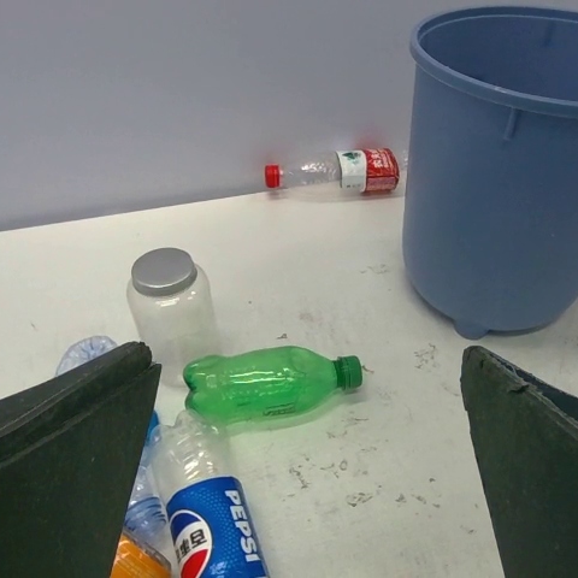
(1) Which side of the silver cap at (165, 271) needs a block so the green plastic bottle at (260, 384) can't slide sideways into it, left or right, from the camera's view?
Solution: right
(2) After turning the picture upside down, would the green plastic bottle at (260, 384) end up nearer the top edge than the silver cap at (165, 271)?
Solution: yes
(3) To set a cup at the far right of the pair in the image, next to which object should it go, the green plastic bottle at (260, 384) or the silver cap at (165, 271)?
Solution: the green plastic bottle
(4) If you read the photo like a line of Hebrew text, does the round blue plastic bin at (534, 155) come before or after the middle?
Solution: before
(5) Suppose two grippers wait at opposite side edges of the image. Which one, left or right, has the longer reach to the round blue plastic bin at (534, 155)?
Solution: left
